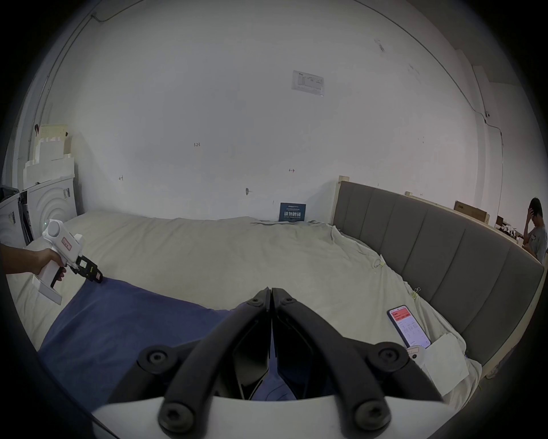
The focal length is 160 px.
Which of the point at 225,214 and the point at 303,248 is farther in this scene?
the point at 225,214

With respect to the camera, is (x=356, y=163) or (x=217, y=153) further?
(x=356, y=163)

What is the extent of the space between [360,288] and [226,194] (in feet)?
2.88

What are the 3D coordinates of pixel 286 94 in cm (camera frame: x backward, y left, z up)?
(-83.1, -8.0, 79.7)

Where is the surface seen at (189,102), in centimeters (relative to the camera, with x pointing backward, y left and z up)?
(-75.6, 53.5, 74.3)

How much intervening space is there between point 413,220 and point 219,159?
1.02 m

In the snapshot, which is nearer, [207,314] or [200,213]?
[207,314]

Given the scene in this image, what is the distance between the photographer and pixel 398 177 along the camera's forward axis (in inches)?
44.32

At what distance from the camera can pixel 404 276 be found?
1.390 feet

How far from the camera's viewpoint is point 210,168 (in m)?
0.92

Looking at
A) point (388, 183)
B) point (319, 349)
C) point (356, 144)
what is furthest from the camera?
point (388, 183)

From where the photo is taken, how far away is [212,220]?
3.034 ft

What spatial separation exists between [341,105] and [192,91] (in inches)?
39.40

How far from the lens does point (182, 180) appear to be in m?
0.91

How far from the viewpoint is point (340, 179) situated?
981 mm

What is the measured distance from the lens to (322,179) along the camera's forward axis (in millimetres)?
1044

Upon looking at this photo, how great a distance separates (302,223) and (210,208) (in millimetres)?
597

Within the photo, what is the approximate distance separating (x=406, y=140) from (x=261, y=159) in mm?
1309

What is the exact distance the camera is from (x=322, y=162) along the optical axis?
1.01 metres

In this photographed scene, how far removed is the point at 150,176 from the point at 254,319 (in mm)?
1187

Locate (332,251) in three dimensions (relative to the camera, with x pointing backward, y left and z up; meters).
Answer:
(-0.641, -0.240, -0.132)

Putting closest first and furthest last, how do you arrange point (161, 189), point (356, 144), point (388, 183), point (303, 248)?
point (303, 248) < point (161, 189) < point (356, 144) < point (388, 183)

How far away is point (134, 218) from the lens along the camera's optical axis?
814mm
